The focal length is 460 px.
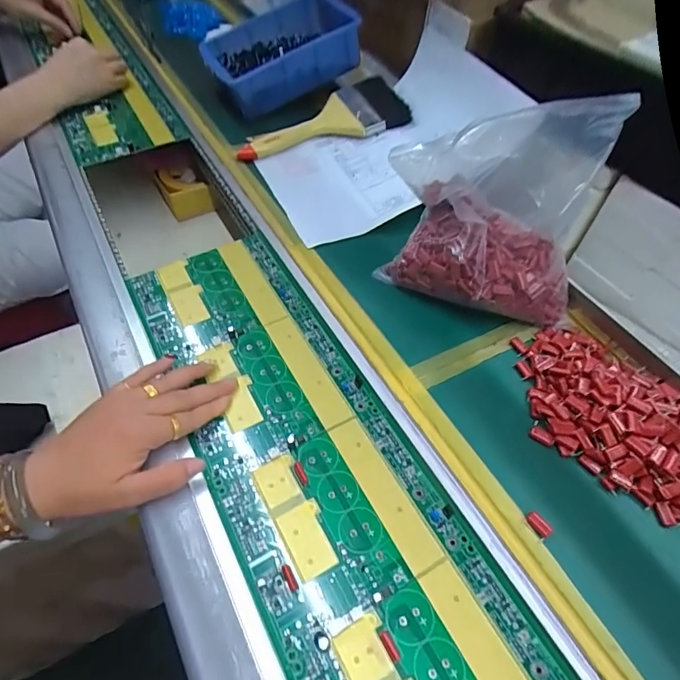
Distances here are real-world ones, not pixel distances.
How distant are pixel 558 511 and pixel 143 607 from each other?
0.87 m

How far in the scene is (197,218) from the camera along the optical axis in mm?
690

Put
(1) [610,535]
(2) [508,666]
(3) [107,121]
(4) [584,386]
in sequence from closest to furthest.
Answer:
(2) [508,666] → (1) [610,535] → (4) [584,386] → (3) [107,121]

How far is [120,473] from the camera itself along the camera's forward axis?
12.08 inches

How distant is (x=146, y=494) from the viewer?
31.0cm

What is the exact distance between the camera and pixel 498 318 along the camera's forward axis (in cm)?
41.9

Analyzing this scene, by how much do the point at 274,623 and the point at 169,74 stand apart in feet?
2.75

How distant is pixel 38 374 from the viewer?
64.6 centimetres

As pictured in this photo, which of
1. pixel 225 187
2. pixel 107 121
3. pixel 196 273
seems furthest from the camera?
pixel 107 121

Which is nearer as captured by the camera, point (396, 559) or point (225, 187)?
point (396, 559)

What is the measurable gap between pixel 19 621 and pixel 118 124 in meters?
0.75

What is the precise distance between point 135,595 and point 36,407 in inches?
18.61

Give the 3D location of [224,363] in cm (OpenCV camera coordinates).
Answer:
(-10.2, 2.1, 40.6)

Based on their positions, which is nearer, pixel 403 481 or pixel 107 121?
pixel 403 481

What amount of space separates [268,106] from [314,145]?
4.56 inches

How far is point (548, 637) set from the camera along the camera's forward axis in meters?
0.28

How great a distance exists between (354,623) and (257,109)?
59.9cm

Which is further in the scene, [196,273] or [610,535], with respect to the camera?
[196,273]

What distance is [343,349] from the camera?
412 millimetres

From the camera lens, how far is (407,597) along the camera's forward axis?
29.7cm

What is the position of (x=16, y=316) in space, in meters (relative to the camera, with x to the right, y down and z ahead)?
(-0.629, -0.046, 0.891)

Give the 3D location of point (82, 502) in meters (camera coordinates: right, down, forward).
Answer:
(-0.170, 0.107, 0.303)

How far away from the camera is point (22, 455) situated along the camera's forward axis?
316mm
